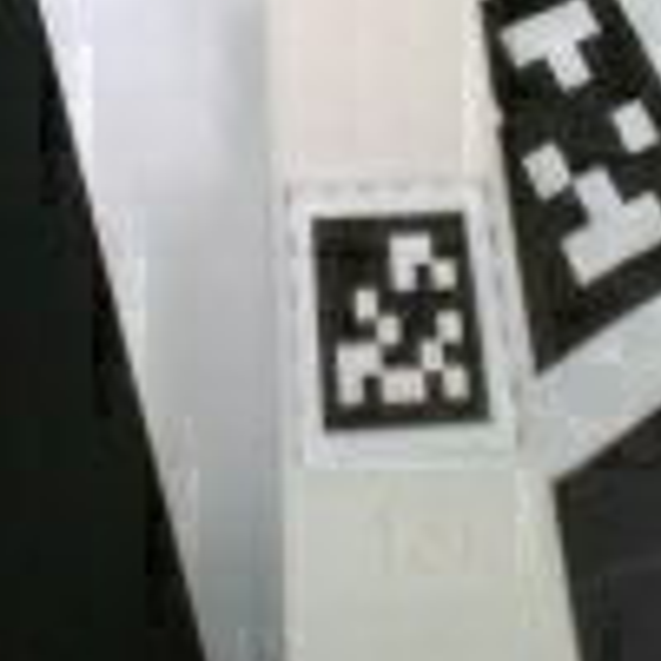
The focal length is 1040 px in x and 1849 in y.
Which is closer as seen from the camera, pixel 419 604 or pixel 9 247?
pixel 419 604

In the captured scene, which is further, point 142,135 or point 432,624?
point 142,135

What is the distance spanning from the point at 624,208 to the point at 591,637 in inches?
1.97

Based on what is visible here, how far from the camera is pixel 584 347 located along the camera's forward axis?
16.5 centimetres

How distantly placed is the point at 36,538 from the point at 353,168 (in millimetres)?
54

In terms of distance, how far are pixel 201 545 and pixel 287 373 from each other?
0.104 feet

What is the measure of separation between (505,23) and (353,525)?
0.317ft

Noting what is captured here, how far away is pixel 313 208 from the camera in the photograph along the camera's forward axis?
0.435 ft

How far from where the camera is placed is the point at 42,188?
0.174 meters

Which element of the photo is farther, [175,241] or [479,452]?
[175,241]

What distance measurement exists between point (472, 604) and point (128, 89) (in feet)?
0.322

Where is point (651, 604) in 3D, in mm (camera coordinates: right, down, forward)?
(45, 22, 147)

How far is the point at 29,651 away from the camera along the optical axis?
0.460 feet

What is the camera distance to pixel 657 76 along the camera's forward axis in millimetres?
190

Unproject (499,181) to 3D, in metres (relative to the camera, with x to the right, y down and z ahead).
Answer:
(0.022, -0.011, 0.136)

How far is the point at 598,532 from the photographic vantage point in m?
0.151

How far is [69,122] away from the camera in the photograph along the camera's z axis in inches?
7.11

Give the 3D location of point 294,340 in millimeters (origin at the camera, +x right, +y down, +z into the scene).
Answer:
(-4, 1, 124)

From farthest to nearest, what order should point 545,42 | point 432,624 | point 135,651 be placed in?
point 545,42
point 135,651
point 432,624

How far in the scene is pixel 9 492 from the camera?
0.150 meters

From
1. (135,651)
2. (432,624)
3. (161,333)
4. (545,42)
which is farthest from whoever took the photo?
(545,42)

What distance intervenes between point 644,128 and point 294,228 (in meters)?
0.081

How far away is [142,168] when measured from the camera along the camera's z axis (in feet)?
0.578
